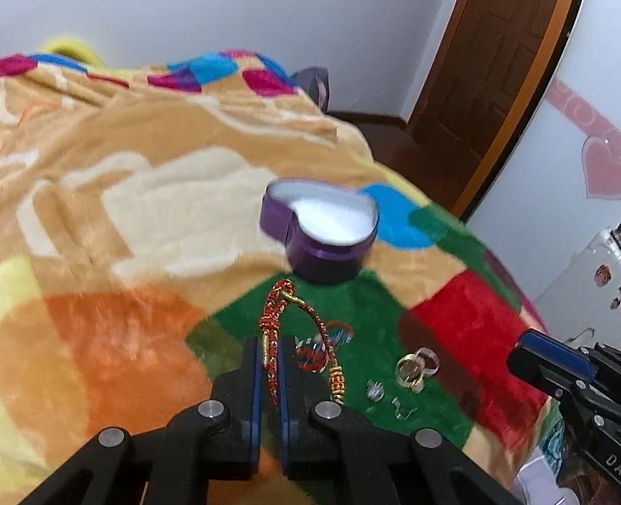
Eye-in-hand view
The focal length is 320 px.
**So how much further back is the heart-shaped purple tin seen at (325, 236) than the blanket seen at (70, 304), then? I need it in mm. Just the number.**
77

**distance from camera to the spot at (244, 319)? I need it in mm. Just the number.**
198

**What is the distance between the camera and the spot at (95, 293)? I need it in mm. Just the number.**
161

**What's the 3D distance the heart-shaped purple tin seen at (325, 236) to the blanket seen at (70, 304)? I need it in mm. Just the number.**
169

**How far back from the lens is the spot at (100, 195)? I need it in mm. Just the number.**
239

